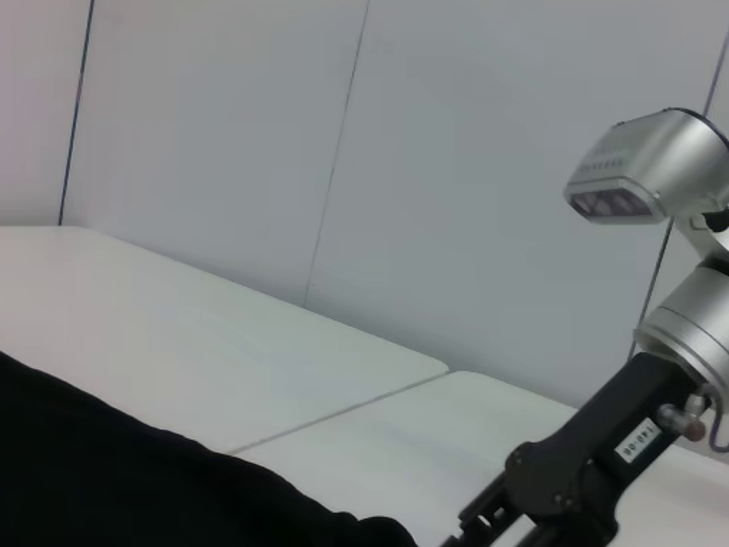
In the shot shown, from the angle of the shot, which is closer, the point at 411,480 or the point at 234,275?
the point at 411,480

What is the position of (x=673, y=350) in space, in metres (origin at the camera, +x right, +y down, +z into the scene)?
(0.152, 0.038, 0.435)

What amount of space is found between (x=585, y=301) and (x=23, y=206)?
2.254ft

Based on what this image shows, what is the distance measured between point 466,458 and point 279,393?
16.5 centimetres

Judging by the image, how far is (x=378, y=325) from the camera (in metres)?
1.005

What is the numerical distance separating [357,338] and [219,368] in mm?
227

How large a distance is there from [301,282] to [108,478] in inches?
21.61

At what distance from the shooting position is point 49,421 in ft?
1.852

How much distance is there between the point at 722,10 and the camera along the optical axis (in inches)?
32.71

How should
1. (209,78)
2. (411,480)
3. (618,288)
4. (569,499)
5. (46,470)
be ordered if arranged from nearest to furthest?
(569,499), (46,470), (411,480), (618,288), (209,78)

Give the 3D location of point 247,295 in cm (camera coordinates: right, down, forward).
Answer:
(-13.7, 2.6, 101.5)

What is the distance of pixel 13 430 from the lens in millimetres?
543

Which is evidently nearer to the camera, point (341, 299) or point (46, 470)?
point (46, 470)

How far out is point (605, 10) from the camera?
0.875 m

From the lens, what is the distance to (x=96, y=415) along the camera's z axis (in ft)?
1.921

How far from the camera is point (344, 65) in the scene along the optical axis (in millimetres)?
997

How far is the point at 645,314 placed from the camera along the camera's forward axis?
34.57 inches

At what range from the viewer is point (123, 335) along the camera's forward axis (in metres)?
0.780

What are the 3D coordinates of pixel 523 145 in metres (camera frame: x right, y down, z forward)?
(0.166, -0.134, 0.918)

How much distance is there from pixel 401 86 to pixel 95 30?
1.396ft

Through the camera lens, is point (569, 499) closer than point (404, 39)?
Yes

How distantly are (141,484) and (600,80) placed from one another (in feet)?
1.995

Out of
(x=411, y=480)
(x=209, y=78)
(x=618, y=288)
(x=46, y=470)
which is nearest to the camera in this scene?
(x=46, y=470)
